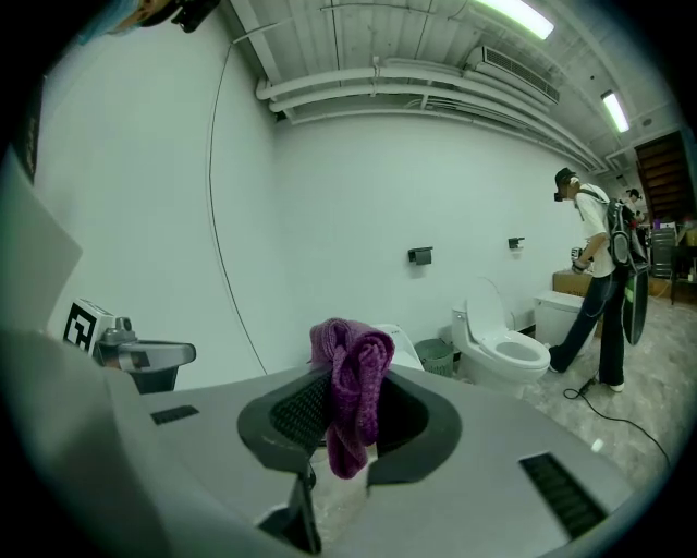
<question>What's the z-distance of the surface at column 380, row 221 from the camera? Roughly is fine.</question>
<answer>1.3 m</answer>
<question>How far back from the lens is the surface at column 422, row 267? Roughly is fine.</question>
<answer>1.3 m</answer>
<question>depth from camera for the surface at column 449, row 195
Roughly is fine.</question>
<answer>1.3 m</answer>
